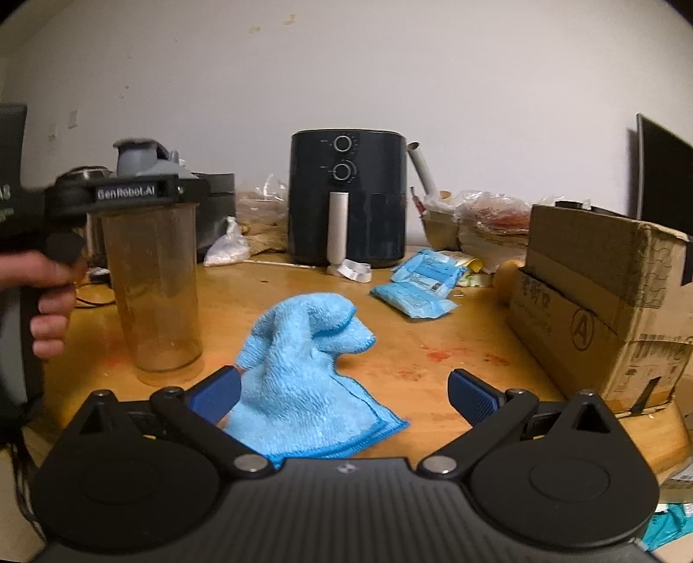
### What's the distance from my viewpoint to the bottle @ (152, 289)? Give it in centimeters.
22.3

### From the camera, how far is the table @ (433, 346)? Give it in centimeters.
34.6

### Range to pixel (120, 367)? Give it in centimeters.
26.6

### Check: pixel (563, 367) nearer than 15cm to camera? Answer yes or no.
No.

### The bottle @ (152, 289) to the table @ (433, 346), how far? Give it in centimeters.
28.7

### Of pixel (417, 238) and pixel (147, 301), which one is farther from the camera?
pixel (417, 238)

### am i right that pixel (367, 116) is further from camera than pixel (509, 347)
Answer yes or no.
Yes.

